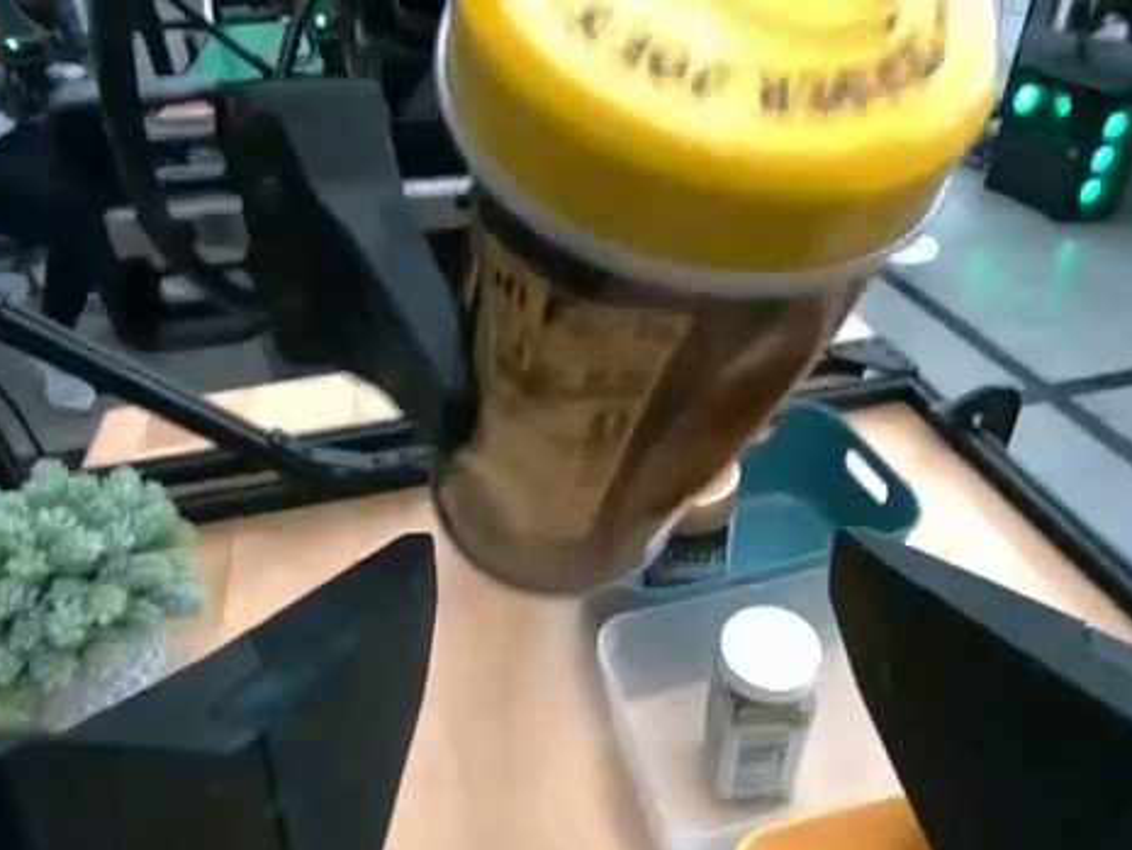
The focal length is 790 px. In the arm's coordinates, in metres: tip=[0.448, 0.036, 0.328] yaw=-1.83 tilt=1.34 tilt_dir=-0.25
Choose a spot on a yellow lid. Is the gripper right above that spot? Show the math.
Yellow lid: at (714, 110)
Spot straight below the gripper: (628, 575)
Error right in the image: about 0.006 m
Error up in the image: about -0.018 m (measured parallel to the ground, though from here the point appears above the landing spot)
Image right, in the arm's axes = (cos(yaw), sin(yaw)) = (cos(-1.83), sin(-1.83)) = (-0.256, -0.967)
Image up, in the arm's axes = (-sin(yaw), cos(yaw)) = (0.967, -0.256)
Move = error right * image right + error up * image up = 0.006 * (-0.256, -0.967) + (-0.018) * (0.967, -0.256) = (-0.019, -0.001) m
Target = tip + move = (0.448, 0.036) + (-0.019, -0.001) = (0.429, 0.035) m
Length of the move = sqrt((-0.019)^2 + (-0.001)^2) = 0.019 m
Lined up (within 0.02 m)? 0.019 < 0.02, so yes
